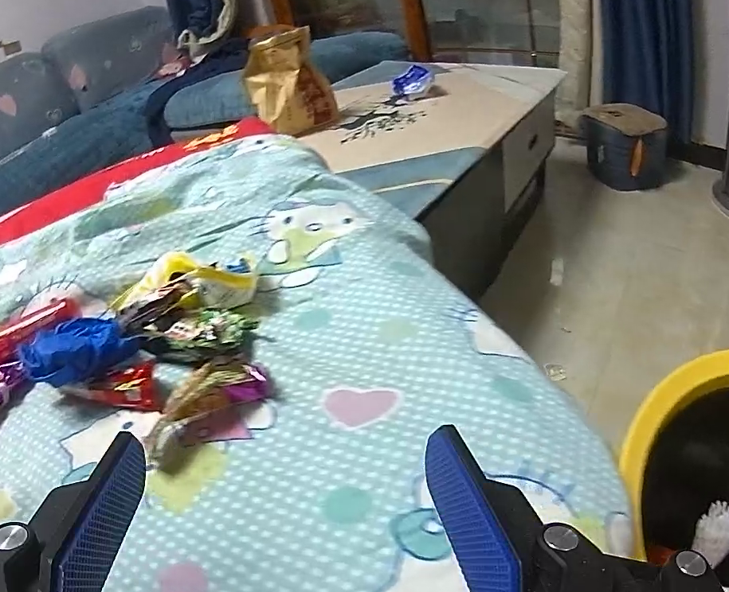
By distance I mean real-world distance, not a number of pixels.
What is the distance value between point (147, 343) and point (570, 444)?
244 mm

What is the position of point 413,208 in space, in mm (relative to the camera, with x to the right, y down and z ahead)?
(74, -131, 726)

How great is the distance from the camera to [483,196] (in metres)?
0.964

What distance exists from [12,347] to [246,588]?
0.260 m

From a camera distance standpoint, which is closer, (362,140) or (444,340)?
(444,340)

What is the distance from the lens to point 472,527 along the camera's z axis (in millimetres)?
88

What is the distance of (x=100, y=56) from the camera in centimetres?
235.7

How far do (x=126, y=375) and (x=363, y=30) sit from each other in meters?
2.701

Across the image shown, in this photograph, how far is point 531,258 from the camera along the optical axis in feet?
4.341

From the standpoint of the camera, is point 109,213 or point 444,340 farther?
point 109,213

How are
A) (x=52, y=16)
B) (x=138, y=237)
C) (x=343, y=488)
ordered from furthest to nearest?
1. (x=52, y=16)
2. (x=138, y=237)
3. (x=343, y=488)

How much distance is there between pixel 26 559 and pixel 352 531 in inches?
5.62

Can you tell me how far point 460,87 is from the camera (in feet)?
4.180

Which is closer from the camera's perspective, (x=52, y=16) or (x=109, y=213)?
(x=109, y=213)

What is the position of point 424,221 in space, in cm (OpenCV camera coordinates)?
(9.1, -11.1, 72.6)

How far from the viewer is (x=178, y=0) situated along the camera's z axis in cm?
227.6

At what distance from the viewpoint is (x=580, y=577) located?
0.066 meters

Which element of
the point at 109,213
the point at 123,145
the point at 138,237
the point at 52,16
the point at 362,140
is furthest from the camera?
the point at 52,16

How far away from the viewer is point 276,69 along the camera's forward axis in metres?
1.009

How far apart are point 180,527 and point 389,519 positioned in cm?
9.3

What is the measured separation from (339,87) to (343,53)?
0.510 meters

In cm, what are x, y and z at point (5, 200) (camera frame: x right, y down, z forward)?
(-142.0, -41.6, 156.3)

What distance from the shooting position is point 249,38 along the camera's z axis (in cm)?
232.2
